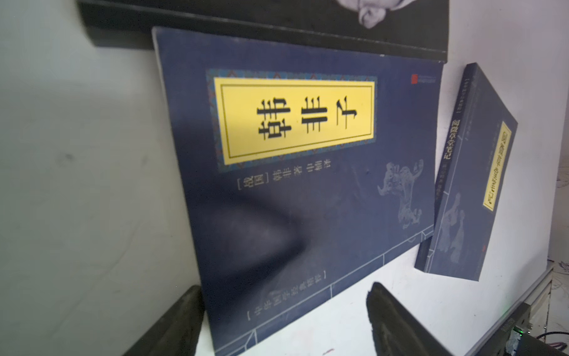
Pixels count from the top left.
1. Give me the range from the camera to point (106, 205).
7.7 cm.
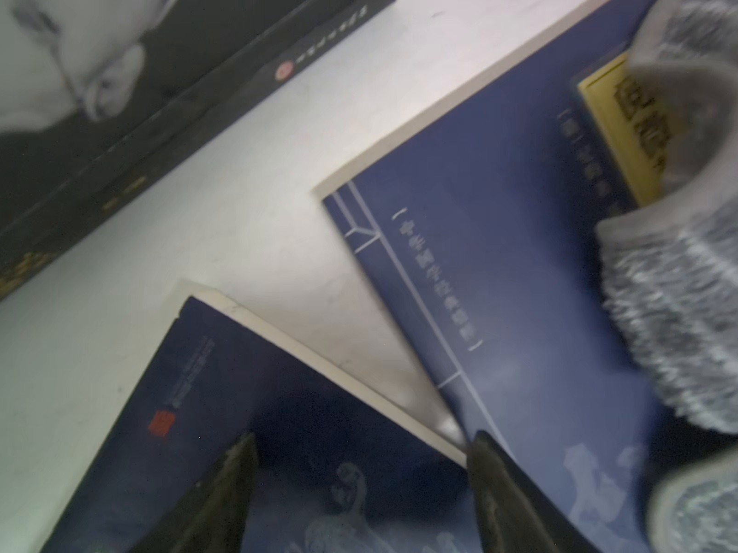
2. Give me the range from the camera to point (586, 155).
10.0 cm.
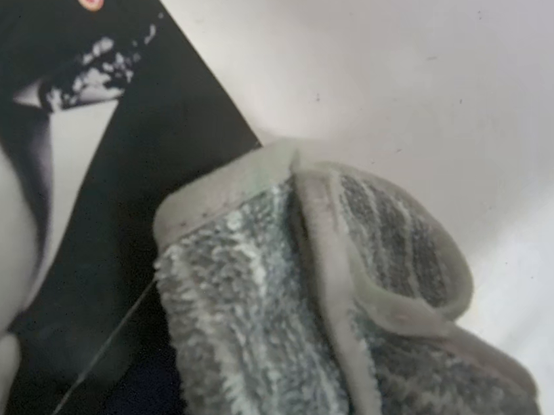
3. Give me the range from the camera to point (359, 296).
10.5 cm.
